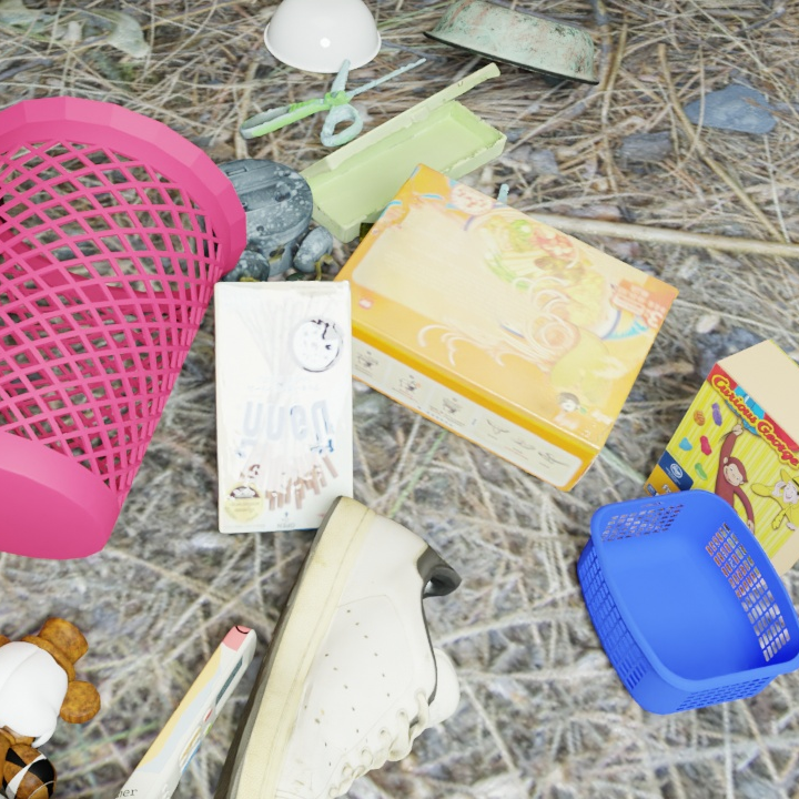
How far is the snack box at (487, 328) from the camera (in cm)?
67.9
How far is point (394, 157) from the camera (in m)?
0.78
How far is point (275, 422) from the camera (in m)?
0.60
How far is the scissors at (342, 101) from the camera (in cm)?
85.3
